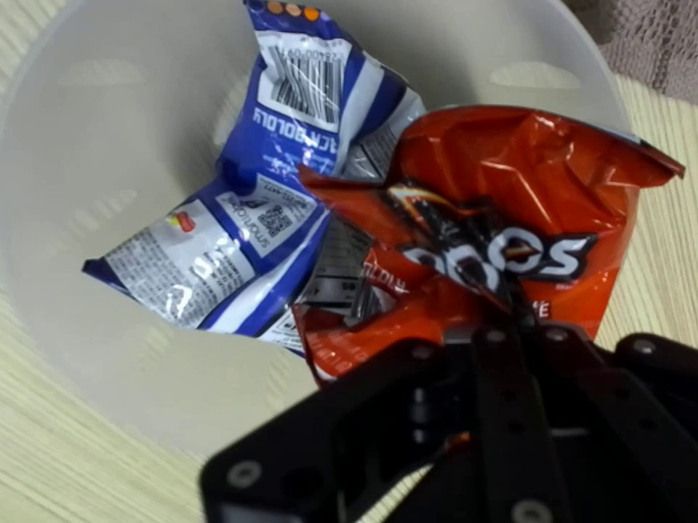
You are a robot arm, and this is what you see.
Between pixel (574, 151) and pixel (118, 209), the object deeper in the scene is pixel (118, 209).
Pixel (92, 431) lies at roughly 324 mm from the camera.
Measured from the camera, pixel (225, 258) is 205 mm away.
